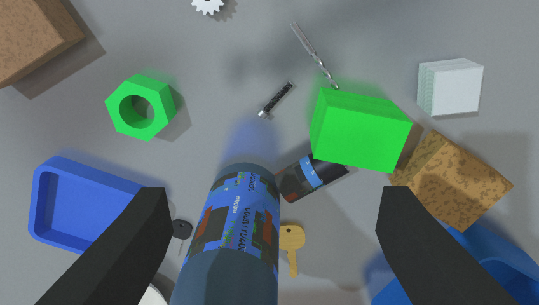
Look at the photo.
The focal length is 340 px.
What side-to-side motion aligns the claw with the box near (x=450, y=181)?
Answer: 125 mm right
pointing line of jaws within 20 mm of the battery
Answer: no
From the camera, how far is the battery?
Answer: roughly 242 mm
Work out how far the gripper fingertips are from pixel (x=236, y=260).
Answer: roughly 48 mm
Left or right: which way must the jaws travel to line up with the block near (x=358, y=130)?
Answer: right
